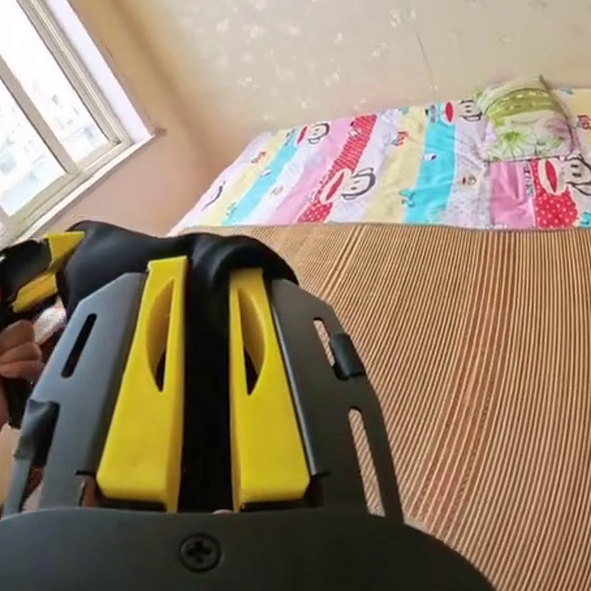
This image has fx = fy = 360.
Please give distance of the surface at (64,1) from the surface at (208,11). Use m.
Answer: 0.88
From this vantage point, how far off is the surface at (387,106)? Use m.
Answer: 1.62
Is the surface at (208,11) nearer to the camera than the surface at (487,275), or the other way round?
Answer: surface at (487,275)
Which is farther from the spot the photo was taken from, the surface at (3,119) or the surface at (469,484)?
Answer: surface at (3,119)
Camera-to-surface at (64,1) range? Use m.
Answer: 1.37
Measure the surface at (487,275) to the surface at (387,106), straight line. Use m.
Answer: 1.18
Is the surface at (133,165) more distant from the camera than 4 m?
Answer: No
